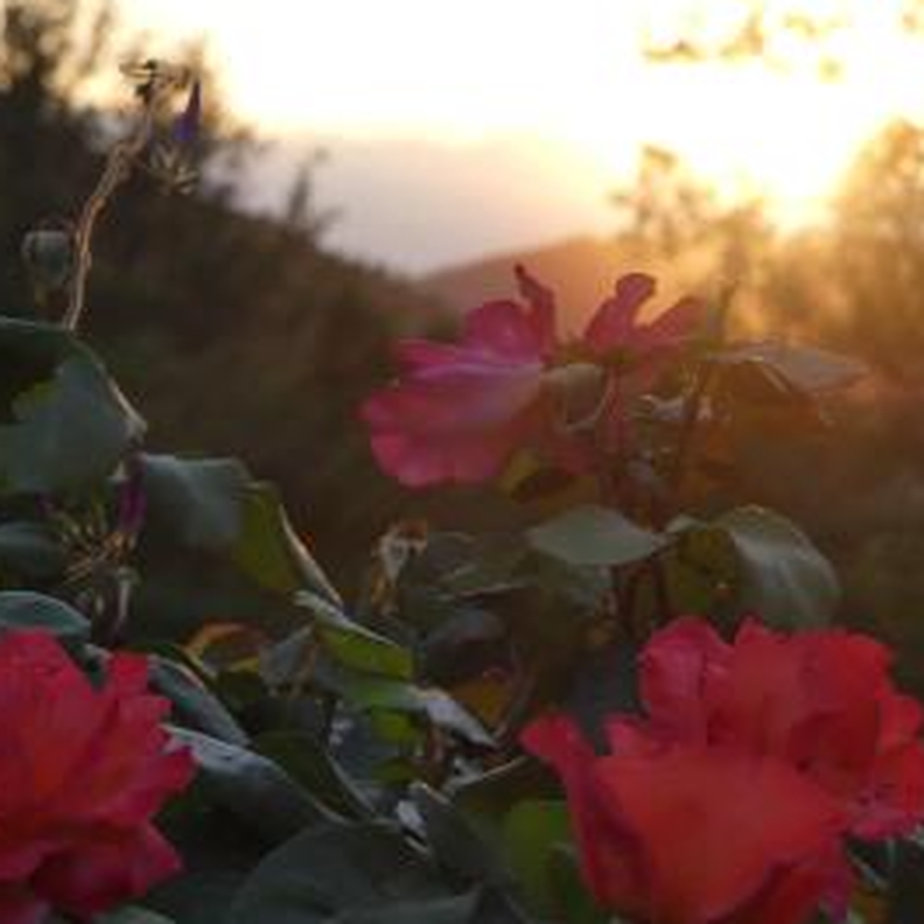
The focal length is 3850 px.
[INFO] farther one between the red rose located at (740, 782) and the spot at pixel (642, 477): the spot at pixel (642, 477)
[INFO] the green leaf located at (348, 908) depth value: 95.6 centimeters
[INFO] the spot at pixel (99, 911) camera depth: 87.0 centimeters
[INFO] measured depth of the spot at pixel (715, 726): 86.9 centimeters
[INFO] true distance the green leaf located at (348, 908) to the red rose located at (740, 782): 15.4 centimeters
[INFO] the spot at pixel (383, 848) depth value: 97.6 centimeters
